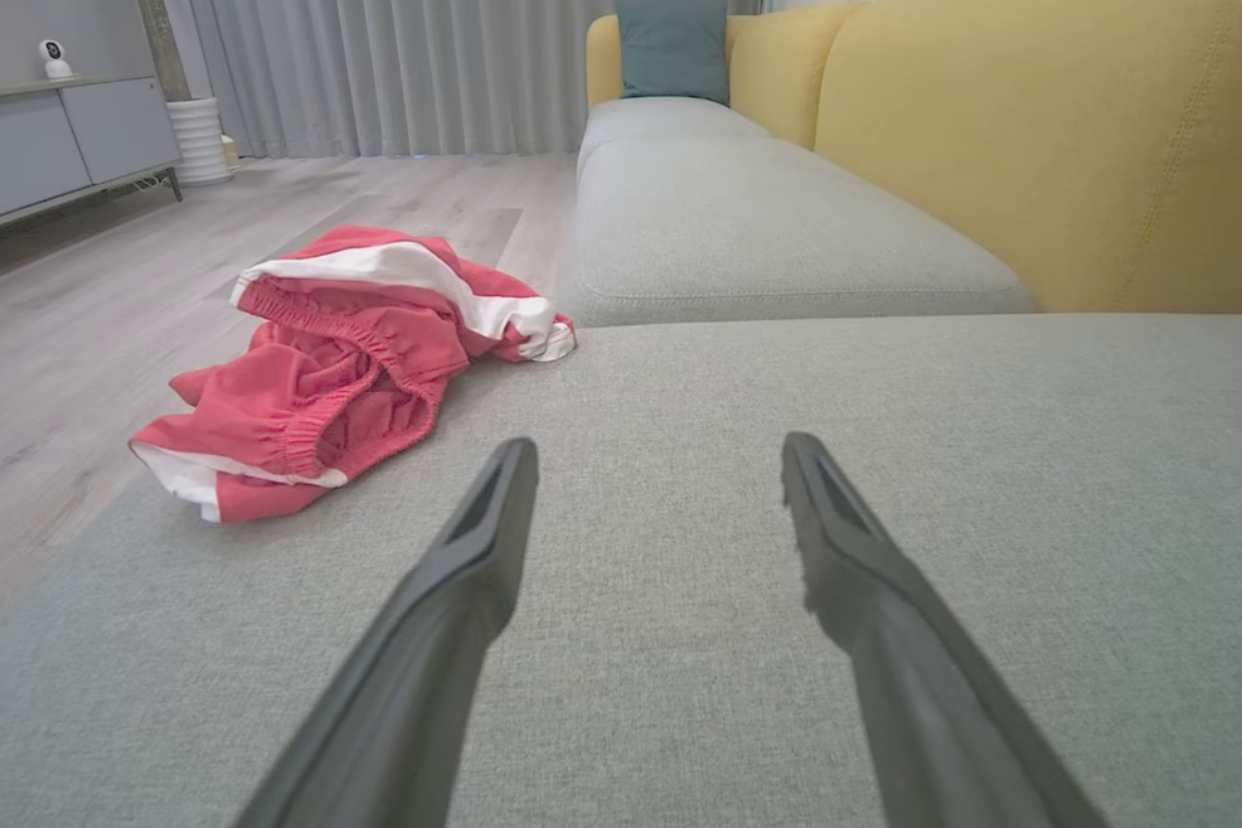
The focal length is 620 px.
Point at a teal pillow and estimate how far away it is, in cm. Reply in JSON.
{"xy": [675, 61], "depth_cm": 252.5}
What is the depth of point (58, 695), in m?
0.222
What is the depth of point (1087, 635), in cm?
23.1
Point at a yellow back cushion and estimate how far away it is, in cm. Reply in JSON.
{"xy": [1145, 117], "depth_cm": 60.0}
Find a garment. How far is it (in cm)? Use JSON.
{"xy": [384, 313], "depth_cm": 35.3}
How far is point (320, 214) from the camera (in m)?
2.310
